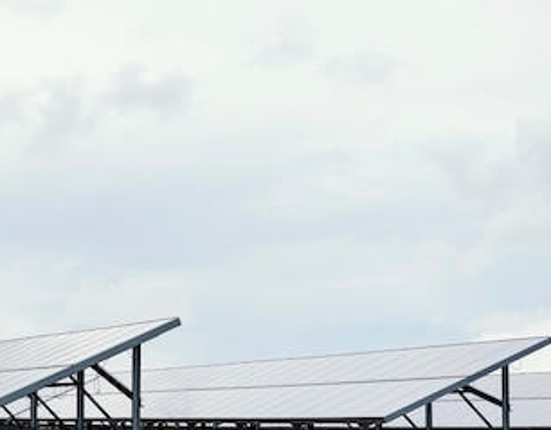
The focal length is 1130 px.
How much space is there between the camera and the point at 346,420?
33.3 m

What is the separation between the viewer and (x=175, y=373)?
5987 cm

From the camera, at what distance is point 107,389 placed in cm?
5870

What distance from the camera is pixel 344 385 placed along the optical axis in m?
40.1

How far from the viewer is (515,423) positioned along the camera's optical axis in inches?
1805

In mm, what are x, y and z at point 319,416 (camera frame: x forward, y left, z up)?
(35179, -1386, -6342)

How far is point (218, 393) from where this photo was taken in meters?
47.2

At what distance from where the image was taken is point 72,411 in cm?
5030

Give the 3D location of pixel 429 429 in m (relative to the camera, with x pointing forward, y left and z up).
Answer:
(37.73, -5.20, -7.23)

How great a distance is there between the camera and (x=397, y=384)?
37483mm

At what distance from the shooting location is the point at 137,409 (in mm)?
29670

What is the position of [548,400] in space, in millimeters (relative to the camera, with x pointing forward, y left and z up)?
(48829, -11909, -8100)
